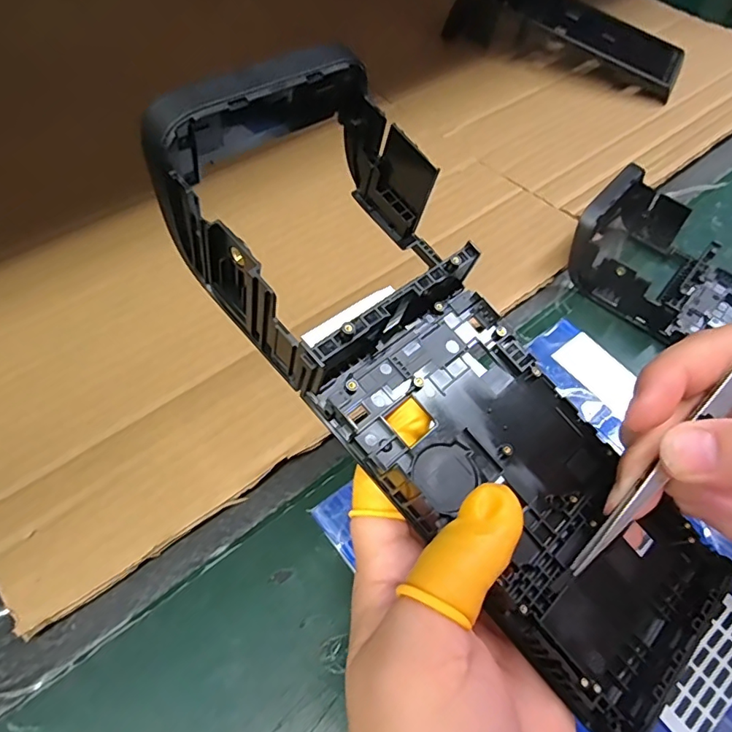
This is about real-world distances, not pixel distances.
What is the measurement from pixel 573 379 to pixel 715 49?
1.569ft

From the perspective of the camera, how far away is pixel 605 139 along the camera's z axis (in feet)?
1.364

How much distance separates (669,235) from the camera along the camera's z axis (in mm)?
337

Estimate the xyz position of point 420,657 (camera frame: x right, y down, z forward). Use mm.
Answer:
(12, 65, 110)

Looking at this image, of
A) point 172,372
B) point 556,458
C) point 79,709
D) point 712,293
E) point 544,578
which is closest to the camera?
point 544,578

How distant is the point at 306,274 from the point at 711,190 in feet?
1.062

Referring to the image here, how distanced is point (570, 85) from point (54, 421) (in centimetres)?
48.8

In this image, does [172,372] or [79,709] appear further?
[172,372]

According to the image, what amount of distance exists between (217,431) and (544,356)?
182 mm

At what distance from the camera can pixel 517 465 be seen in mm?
168

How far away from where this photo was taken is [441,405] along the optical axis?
0.560ft

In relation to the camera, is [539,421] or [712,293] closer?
[539,421]

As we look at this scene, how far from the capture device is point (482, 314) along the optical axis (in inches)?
7.50

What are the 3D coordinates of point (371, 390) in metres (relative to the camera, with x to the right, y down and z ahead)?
(0.002, 0.008, 0.168)

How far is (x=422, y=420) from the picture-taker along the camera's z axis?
0.561ft

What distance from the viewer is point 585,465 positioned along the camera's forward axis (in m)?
0.174

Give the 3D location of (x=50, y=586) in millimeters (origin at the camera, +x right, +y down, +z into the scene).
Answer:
(-130, 92, 223)

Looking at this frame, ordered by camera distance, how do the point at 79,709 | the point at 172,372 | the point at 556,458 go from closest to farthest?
the point at 556,458
the point at 79,709
the point at 172,372

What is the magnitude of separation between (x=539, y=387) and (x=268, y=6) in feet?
1.751

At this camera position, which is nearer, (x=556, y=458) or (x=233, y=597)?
(x=556, y=458)

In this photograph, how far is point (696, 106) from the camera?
0.446 meters

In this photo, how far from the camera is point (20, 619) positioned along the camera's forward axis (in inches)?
8.55

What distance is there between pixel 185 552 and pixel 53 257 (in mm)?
221
